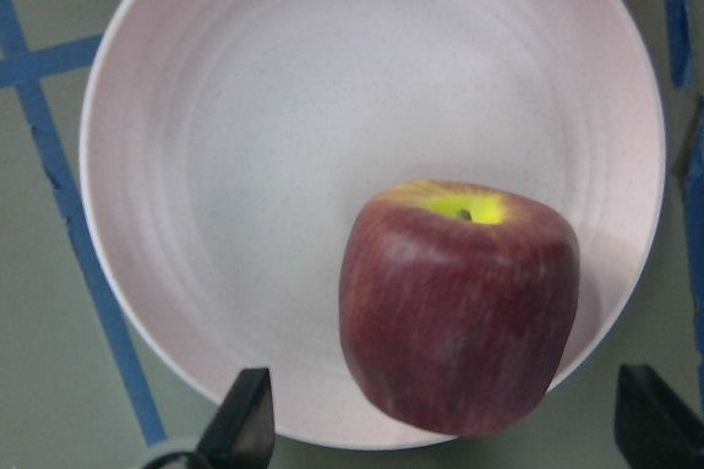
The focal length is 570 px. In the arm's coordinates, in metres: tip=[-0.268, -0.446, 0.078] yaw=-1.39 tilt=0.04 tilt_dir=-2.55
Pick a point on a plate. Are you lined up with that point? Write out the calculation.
Plate: pixel (267, 88)
Where the gripper would land: (443, 381)
Offset right in the image ≈ -0.059 m
Offset up in the image ≈ 0.081 m
Image right, in the arm's axes = (cos(yaw), sin(yaw)) = (cos(-1.39), sin(-1.39)) = (0.180, -0.984)
Image up, in the arm's axes = (-sin(yaw), cos(yaw)) = (0.984, 0.180)
Move = offset right · image right + offset up · image up = -0.059 · (0.180, -0.984) + 0.081 · (0.984, 0.180) = (0.069, 0.073) m
Target = tip + move = (-0.268, -0.446) + (0.069, 0.073) = (-0.199, -0.373) m
Distance to move = √(0.069² + 0.073²) = 0.100 m
Lined up (within 0.02 m)? 0.100 ≥ 0.02, so no
